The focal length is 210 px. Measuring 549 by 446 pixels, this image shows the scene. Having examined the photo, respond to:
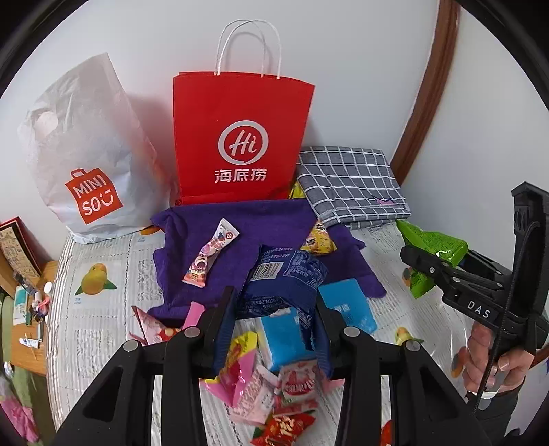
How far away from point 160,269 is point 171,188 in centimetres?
17.9

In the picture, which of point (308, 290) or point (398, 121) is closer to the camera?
point (308, 290)

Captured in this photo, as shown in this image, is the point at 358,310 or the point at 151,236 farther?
the point at 151,236

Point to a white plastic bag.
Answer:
(86, 154)

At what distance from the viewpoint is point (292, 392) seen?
20.0cm

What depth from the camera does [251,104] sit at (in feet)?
0.902

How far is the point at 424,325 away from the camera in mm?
304

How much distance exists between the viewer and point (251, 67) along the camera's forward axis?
309 mm

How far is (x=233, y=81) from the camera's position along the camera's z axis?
0.239 metres

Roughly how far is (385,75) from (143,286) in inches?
28.50

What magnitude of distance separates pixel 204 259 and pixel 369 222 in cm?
37.0

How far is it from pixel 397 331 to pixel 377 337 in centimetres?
4.8

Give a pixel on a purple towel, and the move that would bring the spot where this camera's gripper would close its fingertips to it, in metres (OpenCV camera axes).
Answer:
[267,219], offset (-0.006, -0.072, 0.294)

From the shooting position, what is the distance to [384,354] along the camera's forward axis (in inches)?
2.46

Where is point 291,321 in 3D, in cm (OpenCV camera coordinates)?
(2.4, 9.7, 23.1)

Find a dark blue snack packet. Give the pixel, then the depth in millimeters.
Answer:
[285,281], 106 millimeters

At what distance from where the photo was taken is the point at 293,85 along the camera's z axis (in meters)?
0.270

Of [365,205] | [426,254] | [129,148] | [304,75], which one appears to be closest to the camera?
[426,254]

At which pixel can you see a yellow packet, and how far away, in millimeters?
[317, 239], 350 millimeters

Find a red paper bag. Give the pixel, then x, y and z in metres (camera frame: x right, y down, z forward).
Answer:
[240, 138], at (-0.050, -0.162, 0.313)

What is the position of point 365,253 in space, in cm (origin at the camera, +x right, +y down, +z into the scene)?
(20.0, 3.3, 41.3)

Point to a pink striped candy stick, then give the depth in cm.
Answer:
[210,253], 31.6 cm

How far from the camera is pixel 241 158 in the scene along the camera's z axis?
344 millimetres
